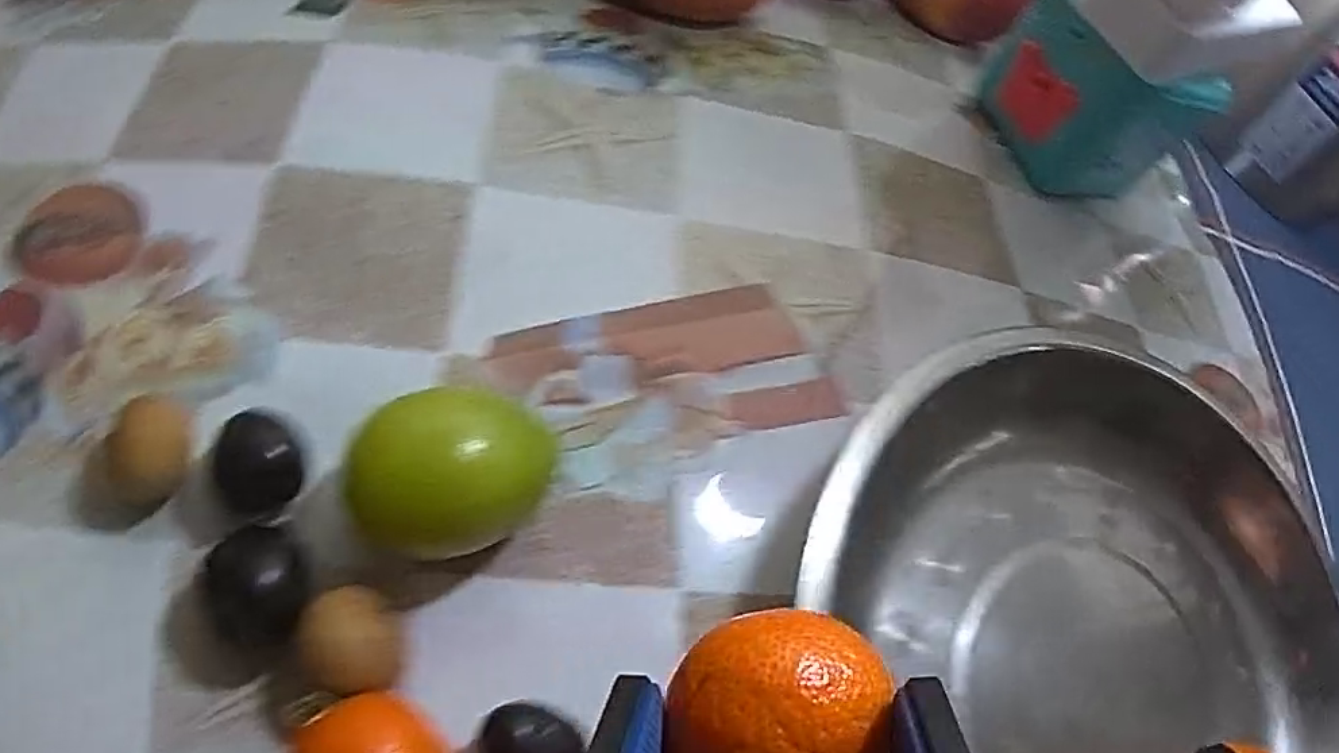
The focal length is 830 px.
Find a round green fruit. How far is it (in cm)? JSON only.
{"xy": [450, 471], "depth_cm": 16.9}
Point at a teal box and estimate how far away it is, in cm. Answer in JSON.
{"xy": [1079, 118], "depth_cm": 30.5}
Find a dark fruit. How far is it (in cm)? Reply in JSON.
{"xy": [254, 452], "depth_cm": 16.7}
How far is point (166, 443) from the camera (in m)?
0.159
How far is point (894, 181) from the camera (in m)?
0.304
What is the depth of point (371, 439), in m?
0.166
